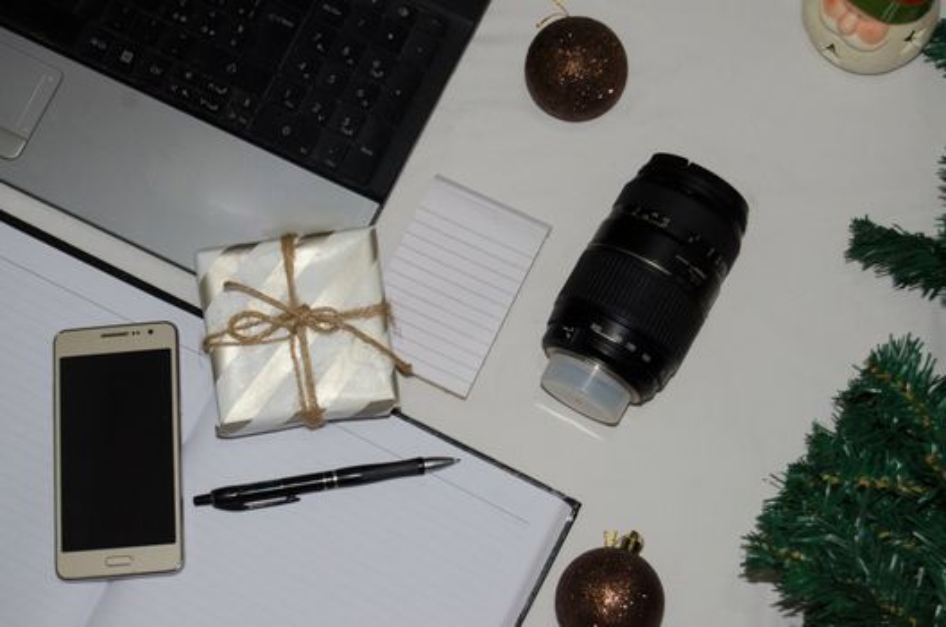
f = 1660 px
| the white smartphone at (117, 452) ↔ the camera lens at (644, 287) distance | 31 centimetres. |
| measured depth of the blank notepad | 94 centimetres. |
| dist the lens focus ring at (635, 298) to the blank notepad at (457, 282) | 11 centimetres. |
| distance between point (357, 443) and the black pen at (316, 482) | 3 centimetres. |
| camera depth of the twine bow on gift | 91 centimetres. |
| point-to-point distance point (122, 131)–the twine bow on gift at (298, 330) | 16 centimetres. |
